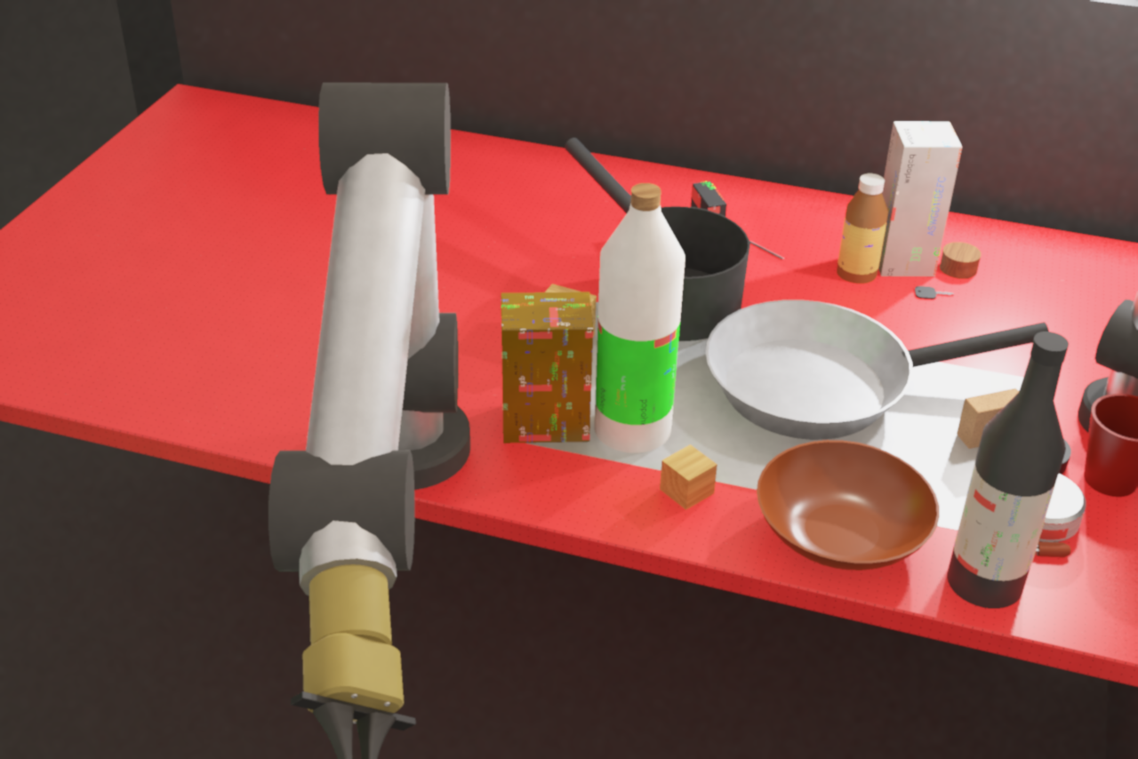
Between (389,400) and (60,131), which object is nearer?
(389,400)

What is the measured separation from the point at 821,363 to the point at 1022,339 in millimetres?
235

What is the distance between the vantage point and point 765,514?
1.439 m

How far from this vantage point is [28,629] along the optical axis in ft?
7.947

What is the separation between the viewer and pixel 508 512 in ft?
4.940

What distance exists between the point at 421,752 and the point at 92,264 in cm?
91.5

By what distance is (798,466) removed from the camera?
1.527 m

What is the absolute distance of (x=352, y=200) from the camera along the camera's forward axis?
1292mm

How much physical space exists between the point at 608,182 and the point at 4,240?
2.687 feet

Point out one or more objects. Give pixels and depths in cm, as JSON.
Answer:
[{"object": "block", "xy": [688, 476], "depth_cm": 149.2}, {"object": "bowl", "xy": [847, 504], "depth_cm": 151.8}]

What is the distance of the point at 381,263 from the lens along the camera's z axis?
4.181ft

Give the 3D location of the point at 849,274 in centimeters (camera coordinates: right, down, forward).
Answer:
(36.8, -13.8, 186.1)

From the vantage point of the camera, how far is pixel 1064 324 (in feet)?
5.902

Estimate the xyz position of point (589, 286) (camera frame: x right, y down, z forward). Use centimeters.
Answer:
(2.7, -12.1, 185.0)

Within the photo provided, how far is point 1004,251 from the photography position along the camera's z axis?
1.934m

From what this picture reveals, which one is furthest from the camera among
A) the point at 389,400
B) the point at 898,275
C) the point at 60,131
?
the point at 60,131

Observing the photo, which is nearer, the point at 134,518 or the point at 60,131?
the point at 134,518

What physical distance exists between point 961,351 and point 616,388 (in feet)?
1.415
